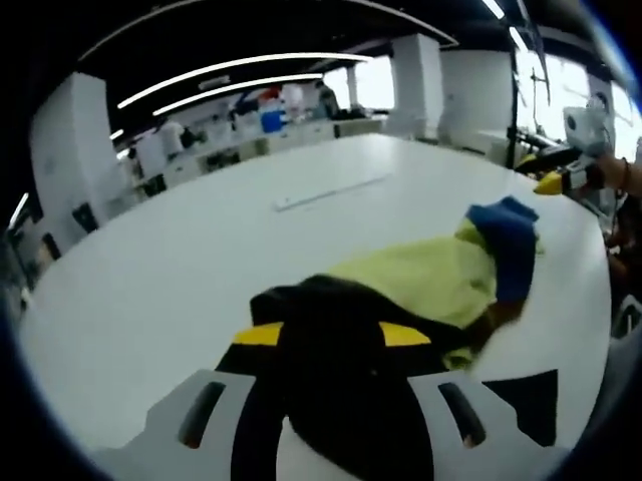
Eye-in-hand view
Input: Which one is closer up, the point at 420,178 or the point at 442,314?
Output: the point at 442,314
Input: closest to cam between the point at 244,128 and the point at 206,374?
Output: the point at 206,374
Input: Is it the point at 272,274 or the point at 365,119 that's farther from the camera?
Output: the point at 365,119
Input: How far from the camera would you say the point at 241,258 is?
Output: around 28 cm
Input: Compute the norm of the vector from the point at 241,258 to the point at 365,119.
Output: around 268 cm
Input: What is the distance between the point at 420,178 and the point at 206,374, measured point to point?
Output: around 52 cm
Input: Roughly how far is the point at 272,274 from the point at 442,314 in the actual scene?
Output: around 19 cm
